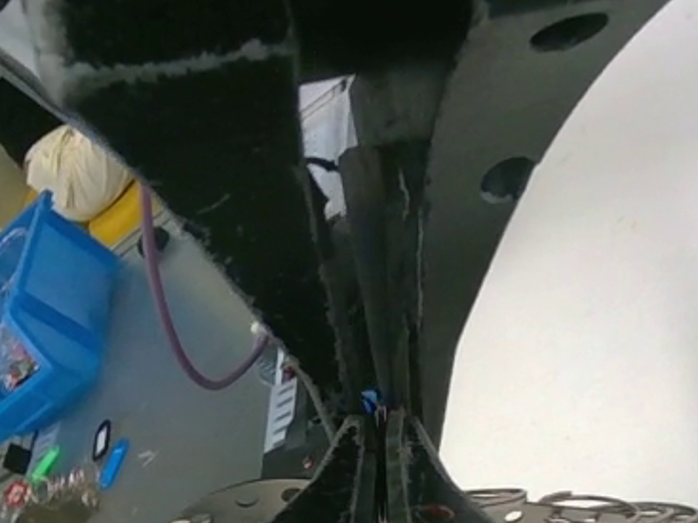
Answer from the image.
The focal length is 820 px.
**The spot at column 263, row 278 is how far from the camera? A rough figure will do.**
12 cm

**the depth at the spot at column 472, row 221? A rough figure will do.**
12 cm

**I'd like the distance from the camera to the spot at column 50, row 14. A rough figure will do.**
7 cm

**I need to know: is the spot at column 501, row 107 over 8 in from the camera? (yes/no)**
no

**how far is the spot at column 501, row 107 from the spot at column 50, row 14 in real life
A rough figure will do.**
5 cm

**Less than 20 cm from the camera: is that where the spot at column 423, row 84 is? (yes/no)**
yes

